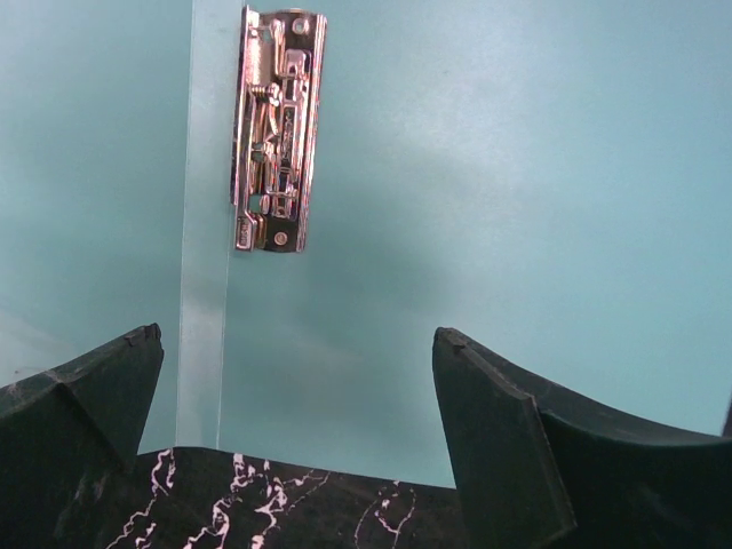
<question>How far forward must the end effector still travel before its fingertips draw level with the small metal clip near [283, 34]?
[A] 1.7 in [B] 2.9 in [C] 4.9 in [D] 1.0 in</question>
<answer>[C] 4.9 in</answer>
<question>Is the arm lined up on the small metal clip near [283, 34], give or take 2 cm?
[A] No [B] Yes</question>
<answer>[A] No</answer>
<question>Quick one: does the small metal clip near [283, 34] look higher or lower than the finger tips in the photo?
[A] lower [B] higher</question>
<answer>[B] higher</answer>
